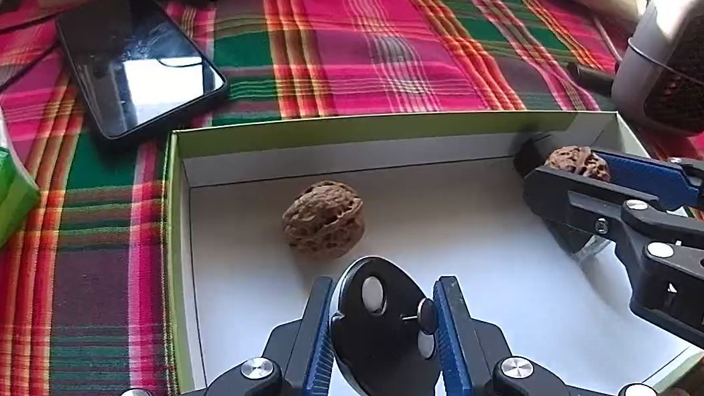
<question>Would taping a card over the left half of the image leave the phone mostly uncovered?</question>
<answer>no</answer>
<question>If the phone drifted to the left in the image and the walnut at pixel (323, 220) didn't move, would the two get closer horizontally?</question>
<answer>no</answer>
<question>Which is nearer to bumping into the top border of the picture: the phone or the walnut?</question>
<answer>the phone</answer>
